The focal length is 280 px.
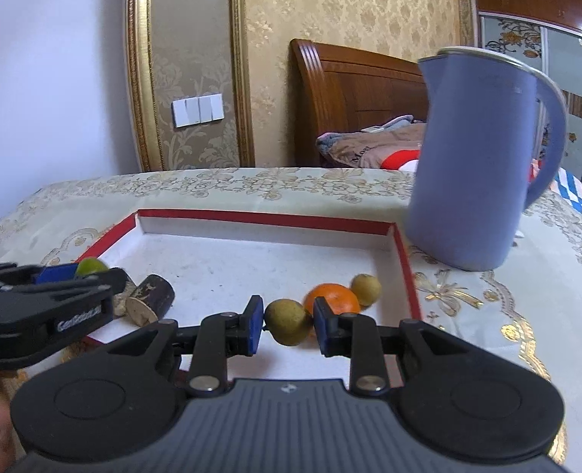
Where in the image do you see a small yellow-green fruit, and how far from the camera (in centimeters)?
(366,289), 22.8 centimeters

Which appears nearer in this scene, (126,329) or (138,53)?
(126,329)

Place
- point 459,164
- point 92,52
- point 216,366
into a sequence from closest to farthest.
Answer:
point 216,366
point 459,164
point 92,52

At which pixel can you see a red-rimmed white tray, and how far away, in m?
[265, 219], 0.315 m

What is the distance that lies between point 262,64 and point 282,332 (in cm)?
109.7

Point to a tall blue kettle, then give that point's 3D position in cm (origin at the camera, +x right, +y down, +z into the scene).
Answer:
[474, 163], at (18.4, -7.2, 23.4)

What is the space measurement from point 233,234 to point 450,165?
0.253m

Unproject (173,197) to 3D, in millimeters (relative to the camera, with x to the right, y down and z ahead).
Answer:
(-197, -65, 446)

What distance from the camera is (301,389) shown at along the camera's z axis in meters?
0.056

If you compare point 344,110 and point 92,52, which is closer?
point 92,52

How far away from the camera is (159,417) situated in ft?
0.141

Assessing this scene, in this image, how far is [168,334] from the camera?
0.265 ft

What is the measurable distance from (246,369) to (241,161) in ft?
3.106

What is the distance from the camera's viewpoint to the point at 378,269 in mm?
276

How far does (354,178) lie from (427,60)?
0.929 ft

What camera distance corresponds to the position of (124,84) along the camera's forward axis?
0.728 meters

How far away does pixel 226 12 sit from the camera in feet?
2.423

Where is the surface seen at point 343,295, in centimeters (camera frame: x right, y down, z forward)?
(3.8, 4.3, 20.0)

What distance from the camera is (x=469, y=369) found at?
0.178 feet

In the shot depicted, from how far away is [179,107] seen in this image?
0.802 meters
